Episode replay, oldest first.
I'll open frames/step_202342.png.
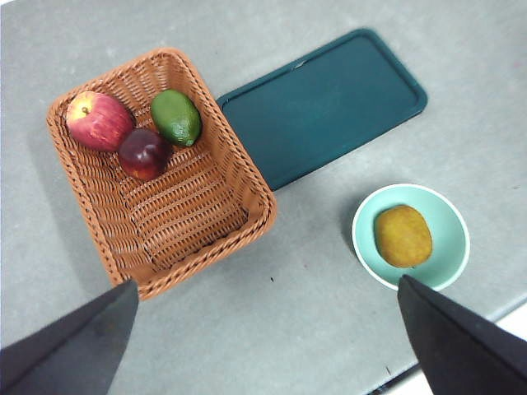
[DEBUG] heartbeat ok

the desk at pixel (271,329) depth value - 0.43 meters
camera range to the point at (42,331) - 0.09 meters
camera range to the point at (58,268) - 0.47 meters
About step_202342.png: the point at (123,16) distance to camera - 0.61 meters
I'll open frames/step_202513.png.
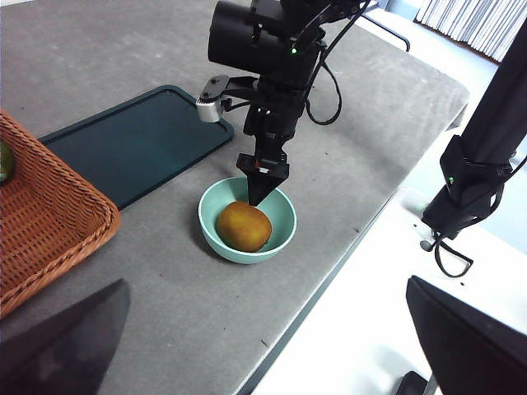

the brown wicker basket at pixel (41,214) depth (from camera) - 0.44 meters
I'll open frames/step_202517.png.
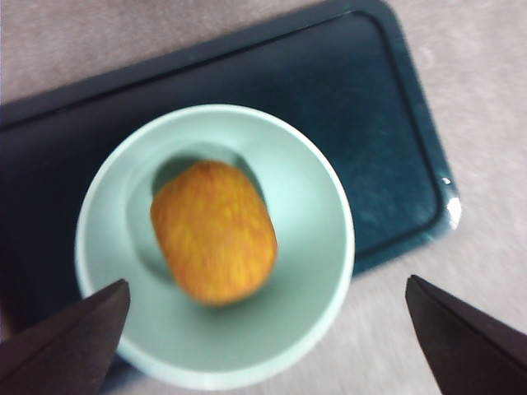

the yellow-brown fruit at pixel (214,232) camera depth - 0.18 meters
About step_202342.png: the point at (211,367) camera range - 0.42 meters
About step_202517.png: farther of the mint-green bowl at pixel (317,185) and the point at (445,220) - the point at (445,220)
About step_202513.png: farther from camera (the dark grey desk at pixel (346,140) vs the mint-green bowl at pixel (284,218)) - the dark grey desk
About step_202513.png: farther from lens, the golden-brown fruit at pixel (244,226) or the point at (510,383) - the golden-brown fruit at pixel (244,226)
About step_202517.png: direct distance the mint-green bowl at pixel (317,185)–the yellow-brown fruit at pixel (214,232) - 0.06 meters
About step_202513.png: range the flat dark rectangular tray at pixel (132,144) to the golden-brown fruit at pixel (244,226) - 0.23 meters
